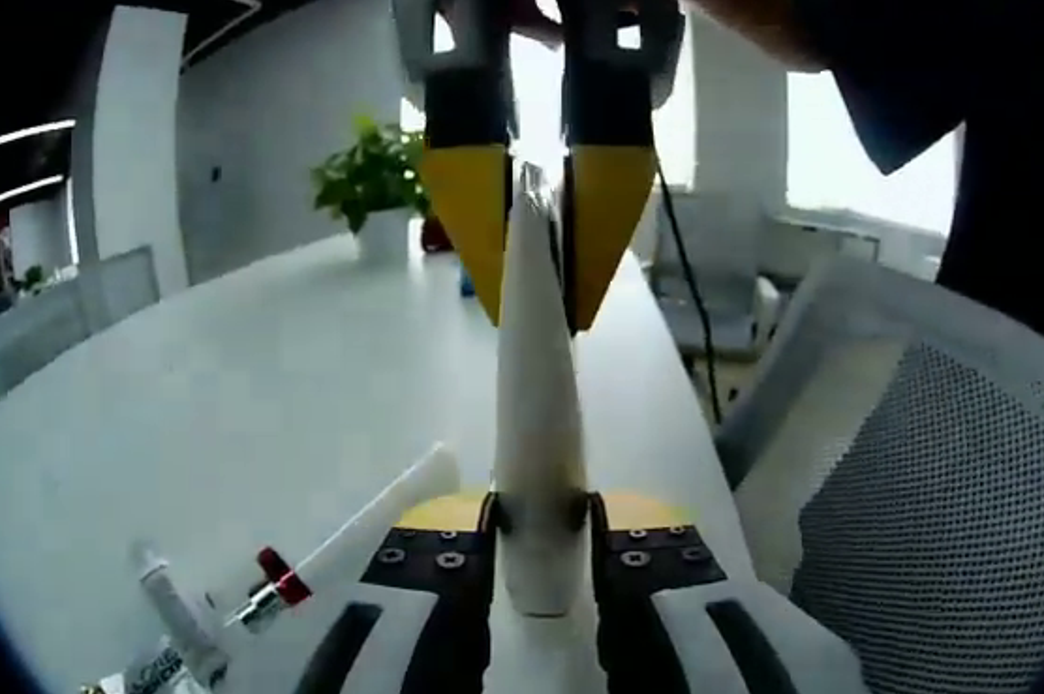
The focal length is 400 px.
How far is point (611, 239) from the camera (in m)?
0.09
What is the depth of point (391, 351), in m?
0.43
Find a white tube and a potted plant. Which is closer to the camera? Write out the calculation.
White tube: at (537, 452), depth ≈ 9.3 cm
Potted plant: at (367, 184), depth ≈ 80.4 cm
Depths: 9.3 < 80.4
Closer: white tube
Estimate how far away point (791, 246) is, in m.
1.79
